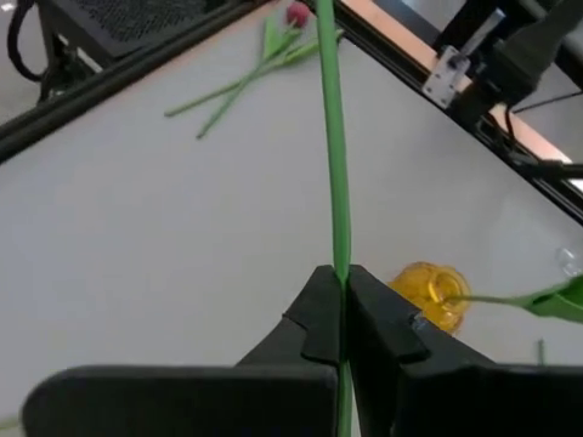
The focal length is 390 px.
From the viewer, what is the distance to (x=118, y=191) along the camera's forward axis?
1.258 ft

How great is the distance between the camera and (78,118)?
0.403 meters

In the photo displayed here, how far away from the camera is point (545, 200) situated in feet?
2.104

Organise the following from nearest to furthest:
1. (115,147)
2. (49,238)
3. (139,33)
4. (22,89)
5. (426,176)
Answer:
(49,238) → (115,147) → (426,176) → (139,33) → (22,89)

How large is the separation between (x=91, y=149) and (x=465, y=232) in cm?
46.7

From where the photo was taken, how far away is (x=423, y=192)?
1.778 feet

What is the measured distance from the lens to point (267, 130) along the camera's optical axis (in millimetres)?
493

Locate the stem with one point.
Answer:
(338,270)

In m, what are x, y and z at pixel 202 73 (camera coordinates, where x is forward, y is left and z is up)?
(0.496, 0.111, 0.181)

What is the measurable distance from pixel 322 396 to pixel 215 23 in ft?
1.896

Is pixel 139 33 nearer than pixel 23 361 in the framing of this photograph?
No

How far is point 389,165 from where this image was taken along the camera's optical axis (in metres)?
0.542

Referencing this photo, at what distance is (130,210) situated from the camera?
0.378 meters

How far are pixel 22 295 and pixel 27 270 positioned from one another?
0.022 meters

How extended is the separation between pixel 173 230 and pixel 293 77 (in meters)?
0.297

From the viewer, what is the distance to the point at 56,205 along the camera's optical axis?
355 millimetres

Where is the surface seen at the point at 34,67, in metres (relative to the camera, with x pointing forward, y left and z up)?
(1.282, 0.823, 0.485)
